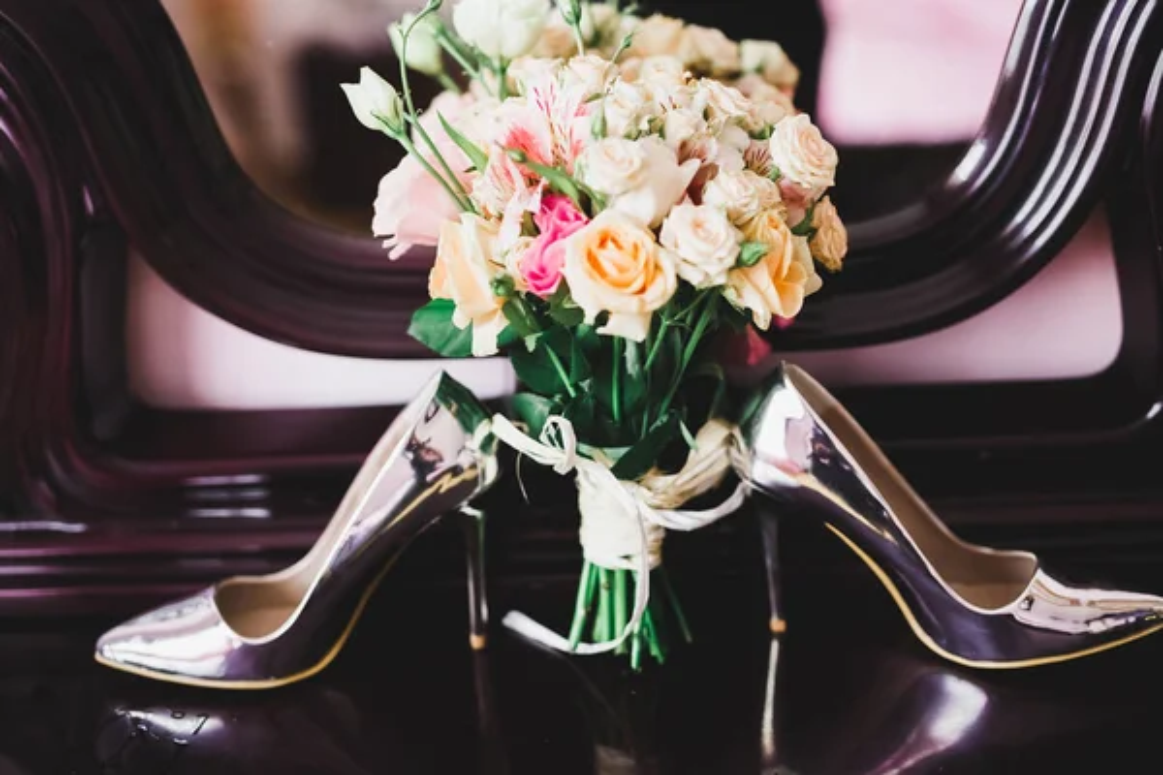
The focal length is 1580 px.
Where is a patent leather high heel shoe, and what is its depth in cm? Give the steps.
Position in the image: (332, 568)
Opposite edges: (169, 681), (491, 436)
Size in the image = √((491 - 169)² + (681 - 436)²) = 405 px
Actual size ≈ 21.3 cm
Distance = focal length × actual size / size in the image = 1580 × 21.3 / 405 = 83.1 cm
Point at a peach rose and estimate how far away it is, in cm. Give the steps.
Position in the image: (470, 279)
Opposite edges: (462, 214), (483, 355)
Size in the image = √((483 - 462)² + (355 - 214)²) = 143 px
Actual size ≈ 6.5 cm
Distance = focal length × actual size / size in the image = 1580 × 6.5 / 143 = 71.8 cm
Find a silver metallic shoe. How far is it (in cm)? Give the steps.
Position in the image: (921, 547)
Opposite edges: (747, 423), (1096, 651)
Size in the image = √((1096 - 747)² + (651 - 423)²) = 417 px
Actual size ≈ 21.7 cm
Distance = focal length × actual size / size in the image = 1580 × 21.7 / 417 = 82.2 cm
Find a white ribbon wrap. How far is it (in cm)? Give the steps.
Position in the image: (627, 510)
Opposite edges: (502, 620), (729, 425)
Size in the image = √((729 - 502)² + (620 - 425)²) = 299 px
Actual size ≈ 15.2 cm
Distance = focal length × actual size / size in the image = 1580 × 15.2 / 299 = 80.3 cm
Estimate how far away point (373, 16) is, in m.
0.89
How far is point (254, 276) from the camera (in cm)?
89.6
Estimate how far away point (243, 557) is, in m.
0.91
